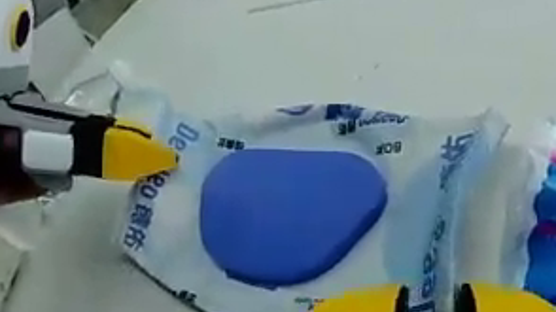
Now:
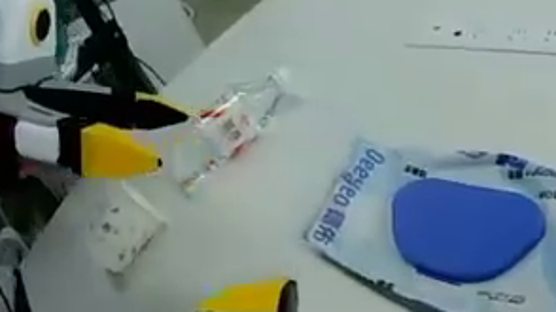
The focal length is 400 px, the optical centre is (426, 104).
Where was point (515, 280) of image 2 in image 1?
[345, 277]
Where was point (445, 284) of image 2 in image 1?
[259, 290]
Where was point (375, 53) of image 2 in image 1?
[219, 27]
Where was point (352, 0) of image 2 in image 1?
out of view
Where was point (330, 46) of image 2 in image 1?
[180, 31]
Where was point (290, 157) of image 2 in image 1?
hidden
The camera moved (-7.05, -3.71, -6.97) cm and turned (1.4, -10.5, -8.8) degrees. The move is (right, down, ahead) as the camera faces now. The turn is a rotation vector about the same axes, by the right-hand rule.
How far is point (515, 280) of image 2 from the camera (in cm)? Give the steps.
In image 1: (345, 277)
Lens distortion: too large to triangulate
Depth by eye: about 22.2 cm
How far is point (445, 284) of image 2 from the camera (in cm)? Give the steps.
In image 1: (259, 290)
Lens distortion: too large to triangulate
Depth by eye: about 23.5 cm
